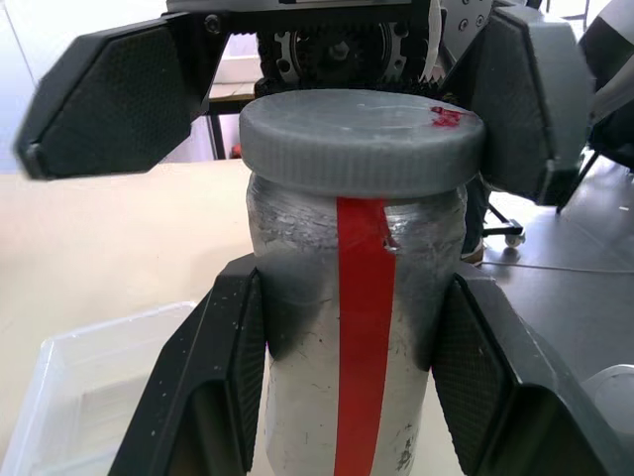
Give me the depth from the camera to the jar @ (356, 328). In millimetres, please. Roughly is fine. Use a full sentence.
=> The range from the camera to the jar @ (356, 328) is 73 mm.
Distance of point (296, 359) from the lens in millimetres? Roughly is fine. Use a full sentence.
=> Point (296, 359) has a depth from the camera of 82 mm.
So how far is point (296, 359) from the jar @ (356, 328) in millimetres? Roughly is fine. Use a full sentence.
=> From point (296, 359) to the jar @ (356, 328) it is 17 mm.
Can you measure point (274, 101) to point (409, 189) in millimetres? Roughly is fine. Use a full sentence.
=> The distance separating point (274, 101) and point (409, 189) is roughly 37 mm.
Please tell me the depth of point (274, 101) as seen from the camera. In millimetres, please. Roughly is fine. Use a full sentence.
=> The depth of point (274, 101) is 81 mm.
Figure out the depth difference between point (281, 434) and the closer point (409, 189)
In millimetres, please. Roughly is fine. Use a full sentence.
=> Along the optical axis, point (281, 434) is offset behind point (409, 189) by 32 mm.
